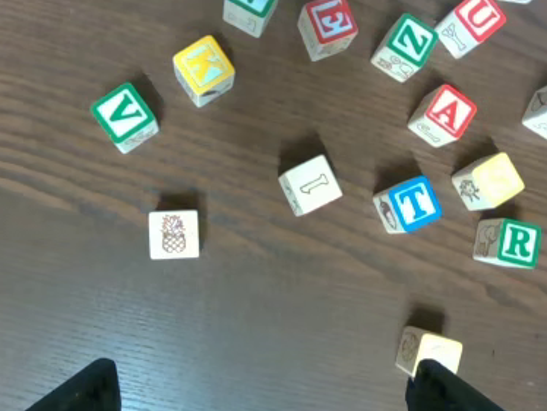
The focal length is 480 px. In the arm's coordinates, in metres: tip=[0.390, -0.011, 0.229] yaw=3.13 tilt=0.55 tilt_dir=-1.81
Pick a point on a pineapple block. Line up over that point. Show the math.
Pineapple block: pixel (174, 224)
Going straight down, the gripper lands at: (210, 295)
Offset right in the picture ≈ -0.025 m
Offset up in the picture ≈ 0.047 m
Picture right, in the arm's axes = (cos(yaw), sin(yaw)) = (cos(3.13), sin(3.13)) = (-1.000, 0.012)
Picture up, in the arm's axes = (-sin(yaw), cos(yaw)) = (-0.012, -1.000)
Move = offset right · picture right + offset up · picture up = -0.025 · (-1.000, 0.012) + 0.047 · (-0.012, -1.000) = (0.024, -0.047) m
Target = tip + move = (0.390, -0.011) + (0.024, -0.047) = (0.414, -0.058) m
Distance to move = √(0.024² + (-0.047)²) = 0.053 m
Lined up before the move (within 0.02 m)? 0.053 ≥ 0.02, so no
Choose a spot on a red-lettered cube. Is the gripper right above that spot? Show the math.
Red-lettered cube: pixel (440, 119)
Going straight down, the gripper lands at: (210, 295)
Offset right in the picture ≈ 0.153 m
Offset up in the picture ≈ 0.122 m
Picture right, in the arm's axes = (cos(yaw), sin(yaw)) = (cos(3.13), sin(3.13)) = (-1.000, 0.012)
Picture up, in the arm's axes = (-sin(yaw), cos(yaw)) = (-0.012, -1.000)
Move = offset right · picture right + offset up · picture up = 0.153 · (-1.000, 0.012) + 0.122 · (-0.012, -1.000) = (-0.154, -0.120) m
Target = tip + move = (0.390, -0.011) + (-0.154, -0.120) = (0.236, -0.131) m
Distance to move = √((-0.154)² + (-0.120)²) = 0.195 m
Lined up (within 0.02 m)? 0.195 ≥ 0.02, so no
